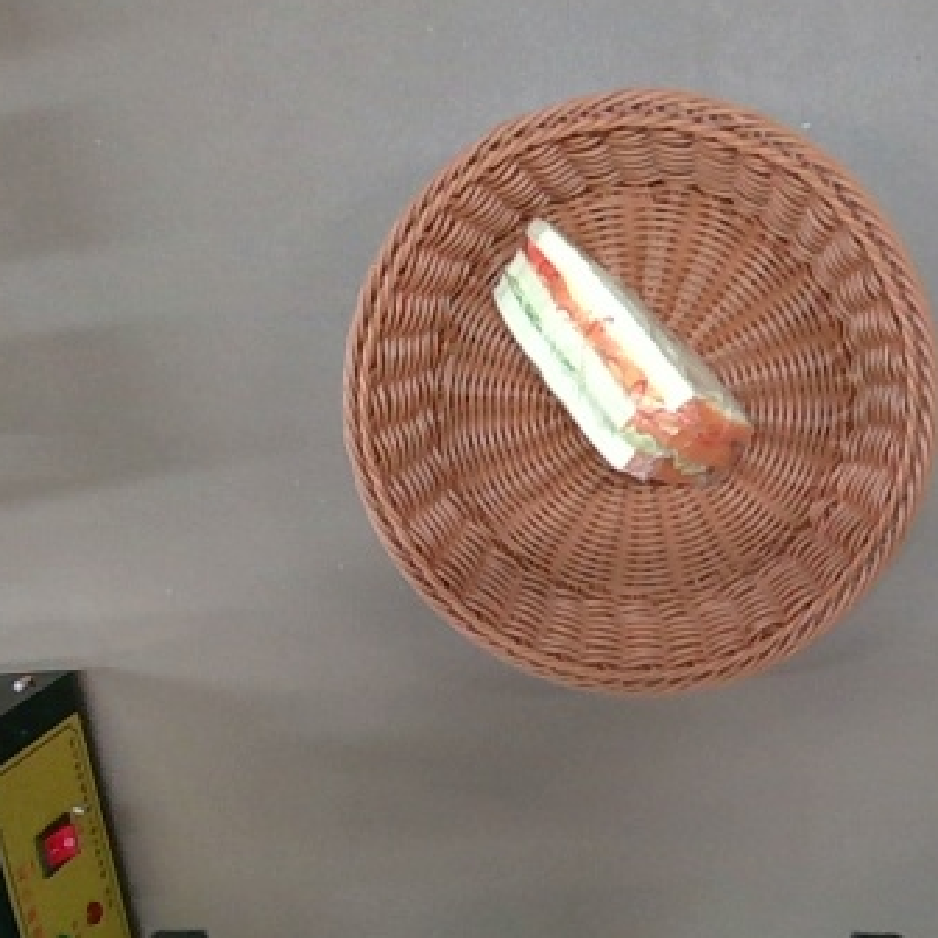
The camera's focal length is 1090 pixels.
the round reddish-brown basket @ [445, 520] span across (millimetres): 292
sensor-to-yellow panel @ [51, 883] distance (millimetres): 600
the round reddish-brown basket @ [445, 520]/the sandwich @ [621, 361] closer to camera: sandwich
